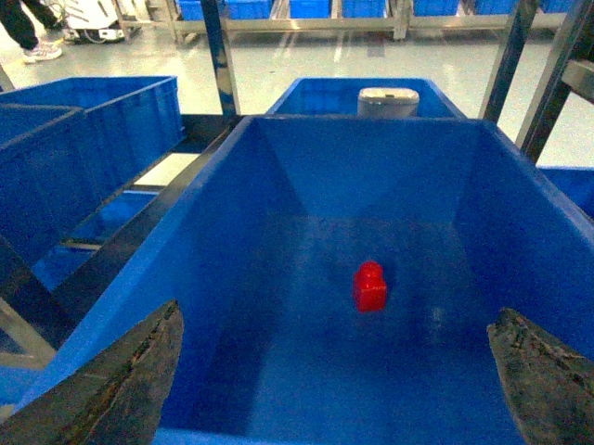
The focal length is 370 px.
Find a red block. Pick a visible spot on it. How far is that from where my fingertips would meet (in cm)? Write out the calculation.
Where the fingertips would meet: at (336, 314), depth ≈ 10.1 cm
Red block: at (369, 289), depth ≈ 42.9 cm
Forward = object depth − fingertip depth = 42.9 − 10.1 = 32.8 cm
Right of the fingertips ≈ 6.8 cm
Down from the fingertips ≈ 4.6 cm
Straight-line distance = √(forward² + right² + down²) = √(32.8² + 6.8² + 4.6²) = 33.8 cm
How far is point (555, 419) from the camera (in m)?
0.078
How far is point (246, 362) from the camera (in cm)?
39.4
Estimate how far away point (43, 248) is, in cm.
56.1
